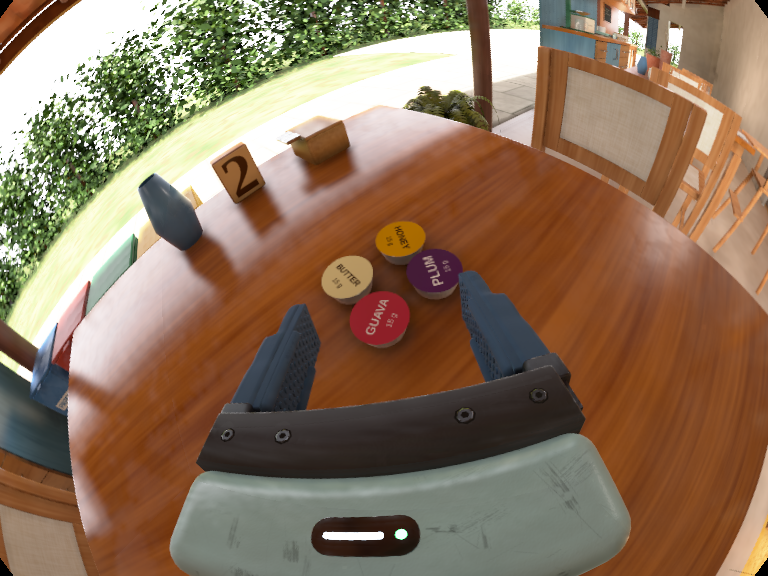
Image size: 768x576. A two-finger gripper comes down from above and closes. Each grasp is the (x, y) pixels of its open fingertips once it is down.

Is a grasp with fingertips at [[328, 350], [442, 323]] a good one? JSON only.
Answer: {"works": true}

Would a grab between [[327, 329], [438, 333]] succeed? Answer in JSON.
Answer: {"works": true}

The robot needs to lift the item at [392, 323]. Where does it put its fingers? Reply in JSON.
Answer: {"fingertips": [[332, 339], [434, 313]]}

